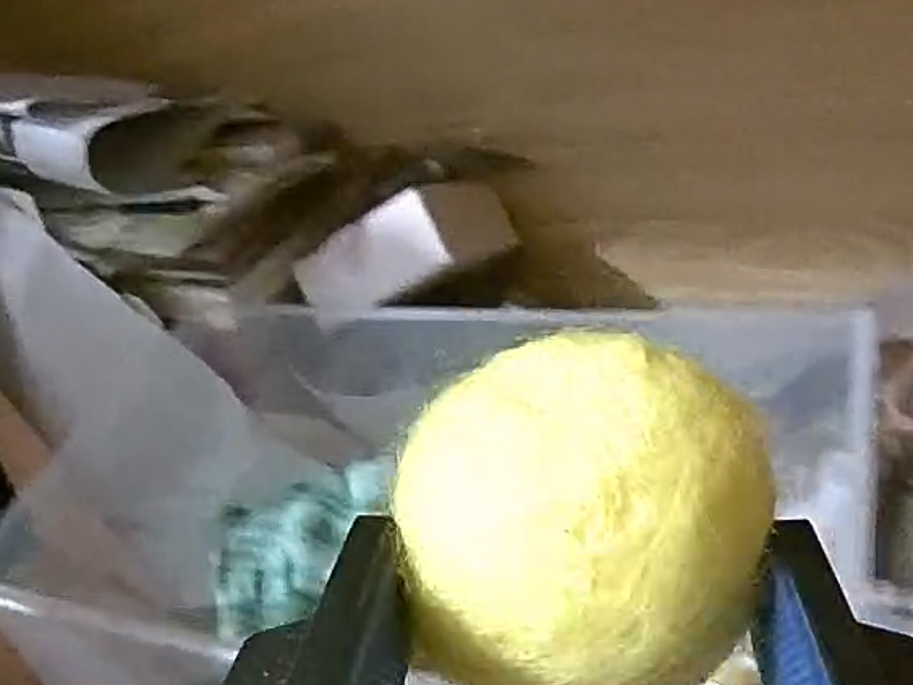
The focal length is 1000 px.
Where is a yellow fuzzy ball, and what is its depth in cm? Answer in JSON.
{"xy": [588, 486], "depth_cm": 10.4}
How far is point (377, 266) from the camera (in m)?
0.40
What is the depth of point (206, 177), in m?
0.40
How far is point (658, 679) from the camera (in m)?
0.10
